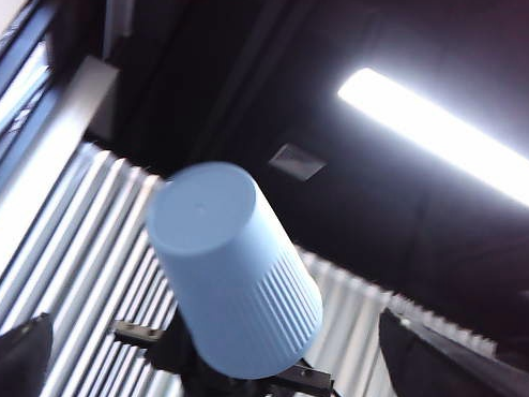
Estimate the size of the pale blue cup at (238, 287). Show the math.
Physical size ≈ 12.1 cm
Edge pixels: (174, 176), (285, 367)
Size in the image = √((285 - 174)² + (367 - 176)²) = 221 px
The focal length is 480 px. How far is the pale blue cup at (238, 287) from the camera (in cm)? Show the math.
Depth = focal length × physical size / size in the image = 480 × 12.1 / 221 = 26.3 cm
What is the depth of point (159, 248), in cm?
24.9
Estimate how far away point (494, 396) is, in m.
0.09
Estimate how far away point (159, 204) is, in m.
0.27
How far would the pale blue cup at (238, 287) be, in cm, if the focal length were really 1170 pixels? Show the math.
Depth = focal length × physical size / size in the image = 1170 × 12.1 / 221 = 64.1 cm
